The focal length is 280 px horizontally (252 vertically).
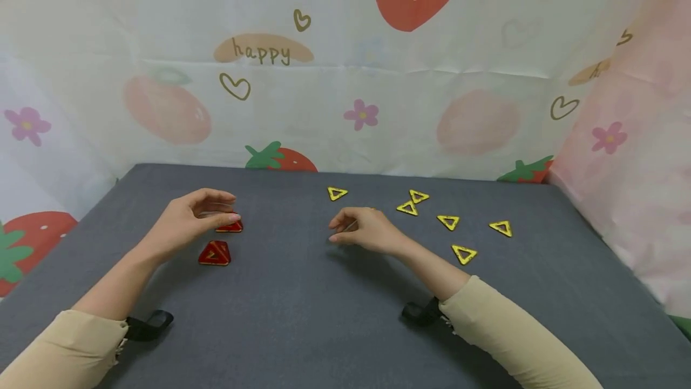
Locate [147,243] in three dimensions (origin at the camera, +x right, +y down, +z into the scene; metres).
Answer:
(-0.242, 0.065, 0.333)

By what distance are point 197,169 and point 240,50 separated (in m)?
0.32

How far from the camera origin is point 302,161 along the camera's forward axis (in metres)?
0.64

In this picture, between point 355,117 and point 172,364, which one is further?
point 355,117

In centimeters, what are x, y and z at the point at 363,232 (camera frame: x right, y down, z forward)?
(2.1, 6.2, 41.0)

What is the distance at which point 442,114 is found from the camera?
1.812 feet

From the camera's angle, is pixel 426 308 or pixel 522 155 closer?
pixel 426 308

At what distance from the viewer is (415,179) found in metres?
0.67

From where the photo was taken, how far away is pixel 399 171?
666 millimetres

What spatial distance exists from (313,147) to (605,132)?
60.8 cm

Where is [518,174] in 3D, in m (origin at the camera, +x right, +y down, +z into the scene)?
(0.407, -0.053, 0.665)

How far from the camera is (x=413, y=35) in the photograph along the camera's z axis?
0.44 m

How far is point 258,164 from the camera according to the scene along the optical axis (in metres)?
0.64

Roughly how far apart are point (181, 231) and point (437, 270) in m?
0.33

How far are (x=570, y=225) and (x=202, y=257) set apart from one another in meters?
0.72

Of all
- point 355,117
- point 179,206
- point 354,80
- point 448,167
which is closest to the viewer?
point 179,206

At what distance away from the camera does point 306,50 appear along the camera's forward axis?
0.45 m

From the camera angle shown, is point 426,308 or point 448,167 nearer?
point 426,308

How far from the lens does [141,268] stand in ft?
1.05

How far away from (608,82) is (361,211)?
56.3 cm

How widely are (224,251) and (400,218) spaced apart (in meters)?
0.33

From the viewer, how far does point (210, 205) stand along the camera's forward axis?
431 mm

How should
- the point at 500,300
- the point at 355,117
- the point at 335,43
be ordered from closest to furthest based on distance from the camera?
the point at 500,300
the point at 335,43
the point at 355,117
